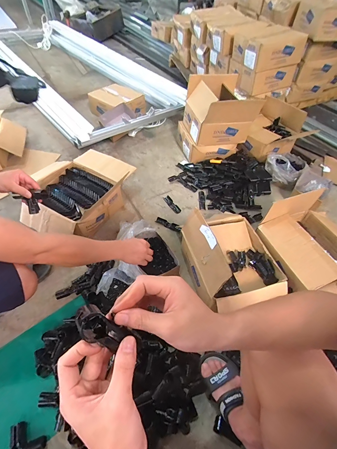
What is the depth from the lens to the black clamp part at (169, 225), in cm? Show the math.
Opposite edges: (156, 220), (181, 230)
Physical size across the line of sight ≈ 12.8 cm
Apparent size = √((181 − 156)² + (230 − 220)²) = 27 px
Focal length ≈ 240 px
Depth = focal length × physical size / apparent size = 240 × 12.8 / 27 = 113.8 cm
